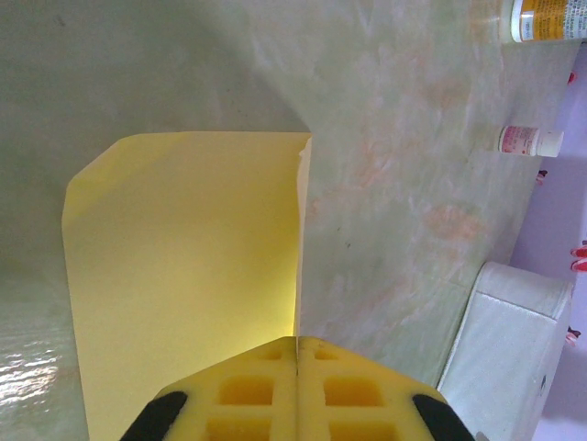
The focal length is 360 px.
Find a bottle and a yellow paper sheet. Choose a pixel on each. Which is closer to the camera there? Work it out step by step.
Bottle: at (526, 141), depth ≈ 35.6 cm
Yellow paper sheet: at (182, 220), depth ≈ 12.0 cm
Depths: 12.0 < 35.6
Closer to the camera: yellow paper sheet
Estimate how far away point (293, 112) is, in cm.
14.7
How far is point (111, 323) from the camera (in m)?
0.111
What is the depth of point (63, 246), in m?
0.097
